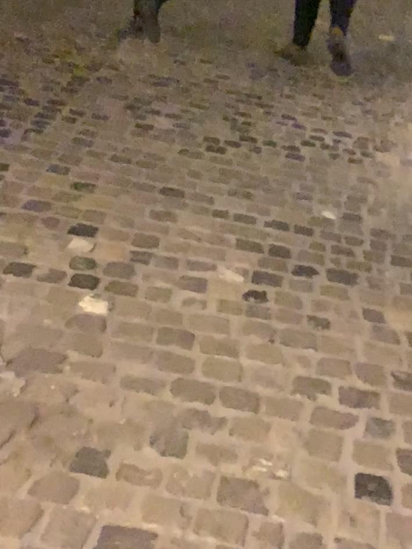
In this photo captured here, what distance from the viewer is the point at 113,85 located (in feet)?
13.9

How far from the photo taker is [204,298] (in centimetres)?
258

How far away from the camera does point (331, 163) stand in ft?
12.2

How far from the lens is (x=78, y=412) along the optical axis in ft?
6.68

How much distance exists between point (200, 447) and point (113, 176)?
1.52m

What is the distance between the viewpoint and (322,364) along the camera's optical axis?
2365mm

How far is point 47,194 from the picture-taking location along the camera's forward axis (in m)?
3.06

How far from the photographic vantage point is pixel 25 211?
2.92 metres

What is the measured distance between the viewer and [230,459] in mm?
1966

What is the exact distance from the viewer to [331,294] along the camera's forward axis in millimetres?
2712

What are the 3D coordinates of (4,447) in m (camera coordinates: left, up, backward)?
(0.42, -0.36, -1.90)

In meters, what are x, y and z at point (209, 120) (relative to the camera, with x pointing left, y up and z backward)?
(-0.01, 0.68, -4.01)

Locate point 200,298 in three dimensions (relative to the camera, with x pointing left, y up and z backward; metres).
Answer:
(0.02, -0.07, -2.57)
